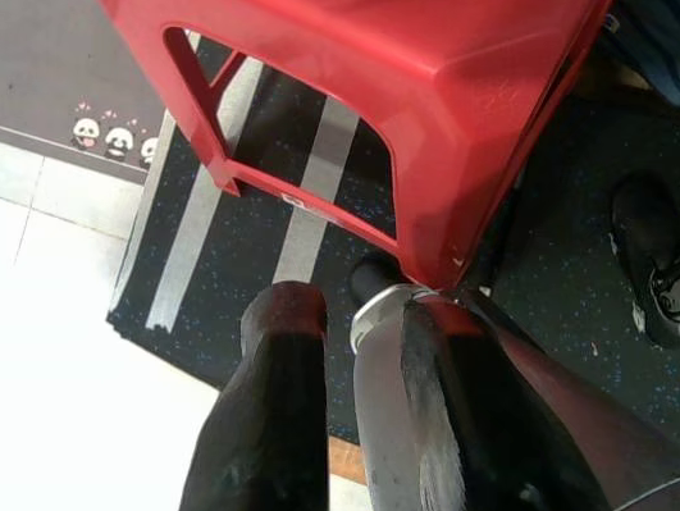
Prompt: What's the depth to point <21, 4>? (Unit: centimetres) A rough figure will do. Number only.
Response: 71

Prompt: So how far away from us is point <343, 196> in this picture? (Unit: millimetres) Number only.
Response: 660

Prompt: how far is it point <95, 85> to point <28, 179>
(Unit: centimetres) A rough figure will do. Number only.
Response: 17

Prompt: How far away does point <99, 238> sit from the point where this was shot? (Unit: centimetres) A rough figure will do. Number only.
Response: 72

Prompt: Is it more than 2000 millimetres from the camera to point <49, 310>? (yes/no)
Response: no

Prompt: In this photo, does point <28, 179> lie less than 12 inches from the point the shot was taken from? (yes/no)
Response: no

